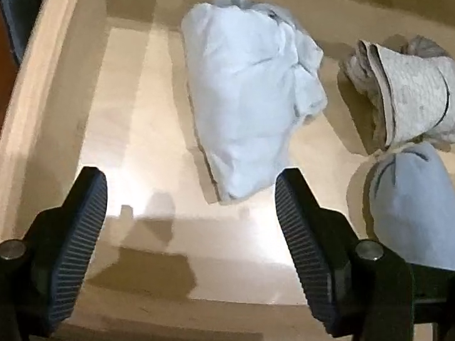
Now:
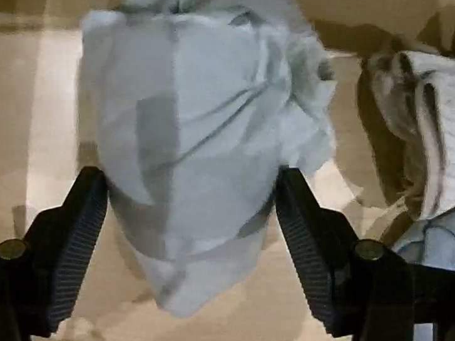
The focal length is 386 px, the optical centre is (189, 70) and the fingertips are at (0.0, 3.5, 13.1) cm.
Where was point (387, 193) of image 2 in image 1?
[366, 144]
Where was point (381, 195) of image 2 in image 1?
[362, 145]
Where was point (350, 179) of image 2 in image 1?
[340, 134]
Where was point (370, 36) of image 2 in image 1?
[345, 49]
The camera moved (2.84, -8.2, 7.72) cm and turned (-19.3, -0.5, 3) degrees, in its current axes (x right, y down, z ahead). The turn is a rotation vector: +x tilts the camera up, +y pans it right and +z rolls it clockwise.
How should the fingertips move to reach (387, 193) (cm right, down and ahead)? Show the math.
Match in image 1: (366, 144)
Lens distortion: large, but it mostly cancels out here
With the camera's turn undone = (366, 144) rotated by (19.3, 0.5, -3) degrees = (370, 3)
Shift in y = 3 - 193 = -190 px
Pixels from centre = 3 - 70 = -67 px
Depth = (focal length * move down - pixels from centre * move ahead) / shift = (386 * (-8.2) - (-67) * 7.72) / (-190) = (-3165.2 - (-517.24)) / (-190) = -2647.96 / (-190) = 13.9 cm
Right of the camera ~ 8.2 cm
Down from the camera ~ 5.1 cm
Offset = (right, down, depth) - fingertips = (8.2, 5.1, 13.9) - (0.0, 3.5, 13.1) = (8.2, 1.6, 0.8) cm
Between the fingers? no
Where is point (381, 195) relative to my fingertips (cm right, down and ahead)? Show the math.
Match in image 1: (362, 145)
Lens distortion: large, but it mostly cancels out here
With the camera's turn undone = (362, 145) rotated by (19.3, 0.5, -3) degrees = (366, 4)
Shift in y = 4 - 195 = -191 px
Pixels from centre = 4 - 70 = -66 px
Depth = (focal length * move down - pixels from centre * move ahead) / shift = (386 * (-8.2) - (-66) * 7.72) / (-191) = (-3165.2 - (-509.52)) / (-191) = -2655.68 / (-191) = 13.9 cm
Right of the camera ~ 7.9 cm
Down from the camera ~ 5.2 cm
Offset = (right, down, depth) - fingertips = (7.9, 5.2, 13.9) - (0.0, 3.5, 13.1) = (7.9, 1.7, 0.8) cm
Between the fingers? no
